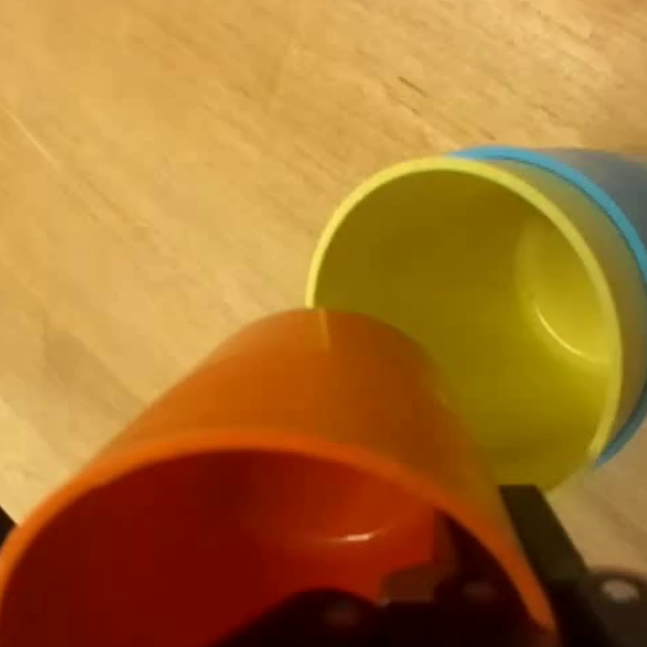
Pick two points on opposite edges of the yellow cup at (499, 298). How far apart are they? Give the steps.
Actual size ~ 7.3 cm
Edge pixels: (371, 178), (627, 417)
Size in pixels = sqrt((627 - 371)**2 + (417 - 178)**2) = 350 px
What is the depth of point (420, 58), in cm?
30.3
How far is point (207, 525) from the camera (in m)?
0.21
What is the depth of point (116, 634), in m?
0.18
